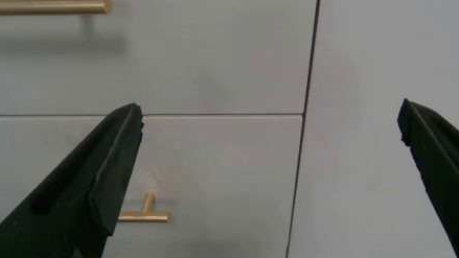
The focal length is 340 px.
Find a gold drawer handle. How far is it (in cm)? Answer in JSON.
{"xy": [145, 215], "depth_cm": 34.6}
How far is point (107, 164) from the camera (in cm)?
9.4
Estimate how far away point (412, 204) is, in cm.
37.2
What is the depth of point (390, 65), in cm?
24.8
